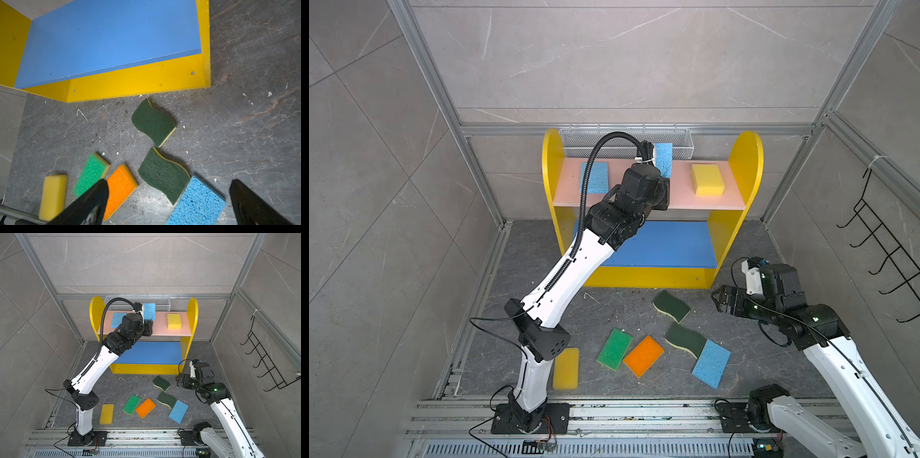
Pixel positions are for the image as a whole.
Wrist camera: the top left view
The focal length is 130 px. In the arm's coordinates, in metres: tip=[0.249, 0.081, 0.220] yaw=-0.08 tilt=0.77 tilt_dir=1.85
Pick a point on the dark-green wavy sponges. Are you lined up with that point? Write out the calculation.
Dark-green wavy sponges: at (153, 122)
Spot straight below the gripper: (197, 158)
Offset right in the picture ≈ -0.102 m
Offset up in the picture ≈ 0.078 m
Picture right, in the arm's axes = (cos(yaw), sin(yaw)) = (cos(-0.08), sin(-0.08)) = (0.997, -0.080)
Picture up, in the arm's axes = (-sin(yaw), cos(yaw)) = (0.080, 0.997)
Move = offset right * picture right + offset up * picture up = -0.102 * (0.997, -0.080) + 0.078 * (0.080, 0.997) = (-0.095, 0.086) m
Target = tip + move = (0.249, 0.081) + (-0.095, 0.086) = (0.154, 0.167) m
Length of the move = sqrt((-0.095)^2 + 0.086^2) = 0.128 m
Lined up (within 0.02 m)? 0.128 >= 0.02, so no
